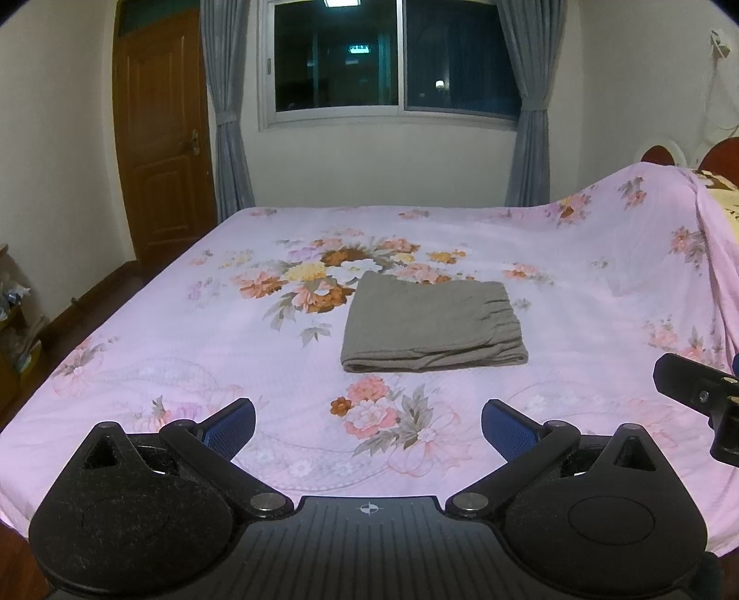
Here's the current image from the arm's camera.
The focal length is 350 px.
**Does the surface at <665, 337> lie farther from the camera than the wooden door at <162, 139>?**
No

**In terms of distance from the camera, by what margin does the surface at <468, 175> exceed the surface at <527, 483> in cm? Roughly is fine. Leave out the unit.**
192

**Give me the range from the camera to the grey-brown pants at <432, 330>. Use cm. Roughly is fine. Leave out the unit.**
55

**Which is the closer of the two, the surface at <147, 175> or the surface at <288, 378>?**
surface at <288, 378>

**Looking at this photo, what's the depth of the pink floral sheet at <185, 351> in cm? Roughly is fine. Leave out the unit.**
56

**Quick one: depth of the surface at <458, 325> in cm? Roughly is fine. Leave out the unit.**
55

**Give me the direct distance from the pink floral sheet at <185, 351> to the grey-brown pants at <432, 330>. Use cm. Roughly is fine. Leave out the unit.**
44

